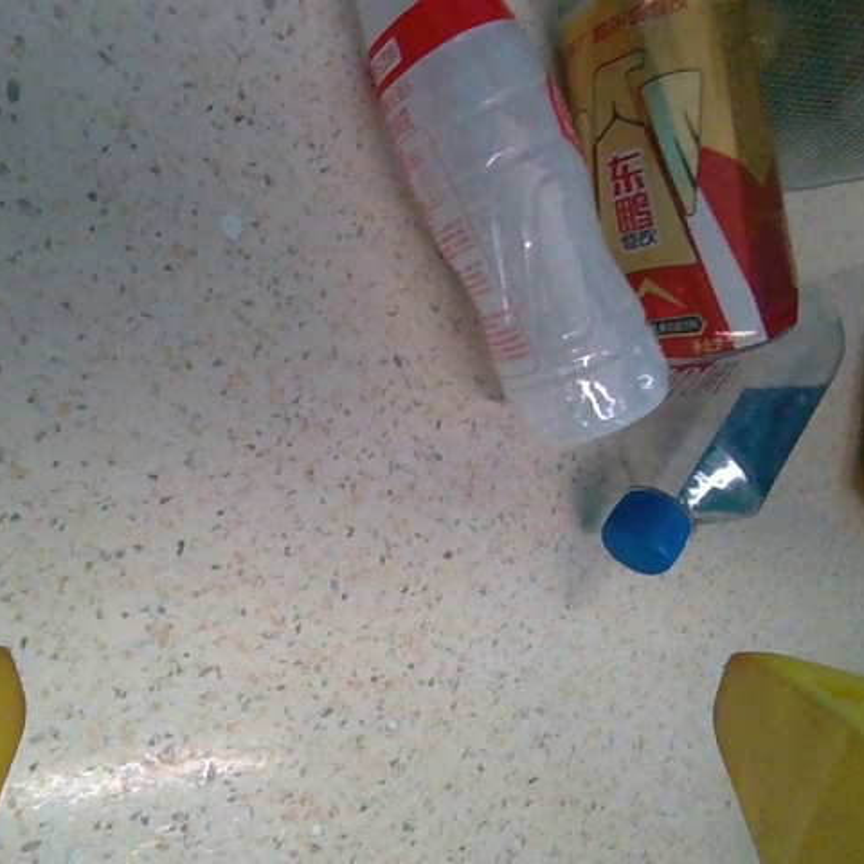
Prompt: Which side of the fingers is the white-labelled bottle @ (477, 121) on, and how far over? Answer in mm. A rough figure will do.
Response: 31 millimeters right

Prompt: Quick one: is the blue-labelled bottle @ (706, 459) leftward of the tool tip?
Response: no

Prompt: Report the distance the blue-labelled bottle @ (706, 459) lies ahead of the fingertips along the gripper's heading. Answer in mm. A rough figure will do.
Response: approx. 181 millimeters

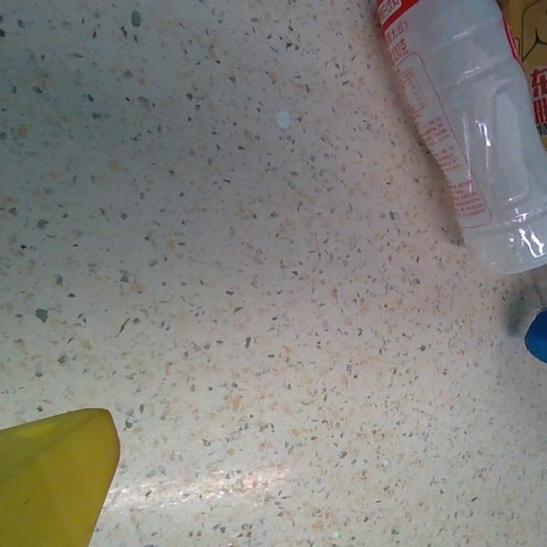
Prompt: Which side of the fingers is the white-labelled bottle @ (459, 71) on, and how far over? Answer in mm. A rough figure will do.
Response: 51 millimeters right

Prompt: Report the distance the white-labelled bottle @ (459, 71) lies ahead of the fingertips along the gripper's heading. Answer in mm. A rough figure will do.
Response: approx. 137 millimeters

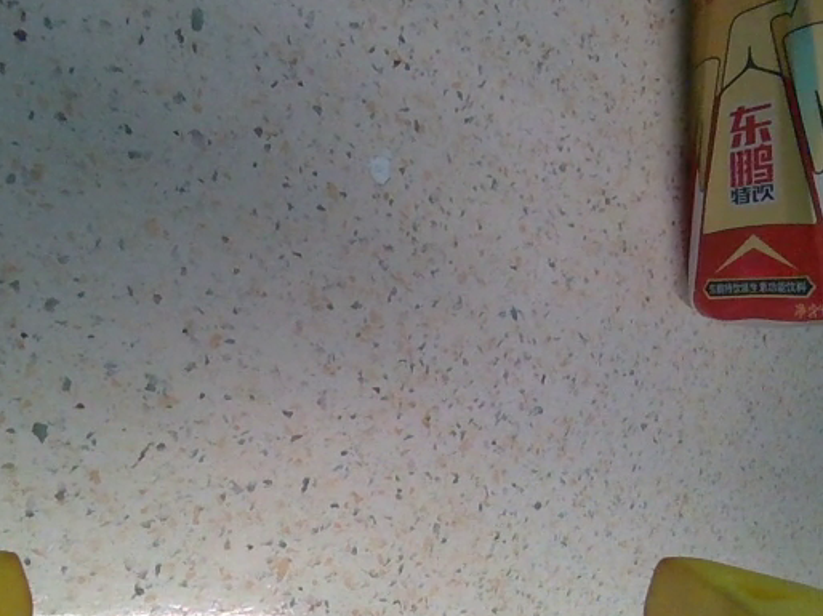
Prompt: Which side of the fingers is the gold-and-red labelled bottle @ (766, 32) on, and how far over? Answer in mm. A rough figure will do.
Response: 154 millimeters right

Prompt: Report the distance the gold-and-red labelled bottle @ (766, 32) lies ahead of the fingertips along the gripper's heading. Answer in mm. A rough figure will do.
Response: approx. 188 millimeters

